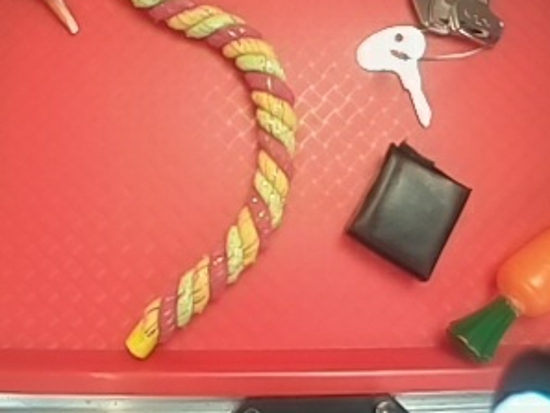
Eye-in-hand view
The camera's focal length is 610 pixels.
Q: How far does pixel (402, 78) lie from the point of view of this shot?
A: Somewhere near 12.2 inches.
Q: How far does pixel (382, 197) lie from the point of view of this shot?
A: Somewhere near 11.5 inches.
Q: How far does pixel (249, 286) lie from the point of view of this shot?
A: Somewhere near 11.8 inches.
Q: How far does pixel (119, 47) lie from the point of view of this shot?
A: Somewhere near 12.1 inches.
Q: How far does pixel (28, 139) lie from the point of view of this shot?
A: Somewhere near 11.9 inches.
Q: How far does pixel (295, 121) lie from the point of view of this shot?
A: Somewhere near 11.7 inches.
